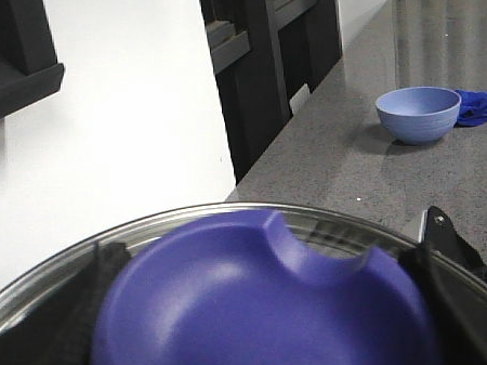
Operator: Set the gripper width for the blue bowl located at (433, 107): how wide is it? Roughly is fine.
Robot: Approx. 13 cm.
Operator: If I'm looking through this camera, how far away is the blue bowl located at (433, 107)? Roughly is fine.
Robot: Approx. 99 cm.
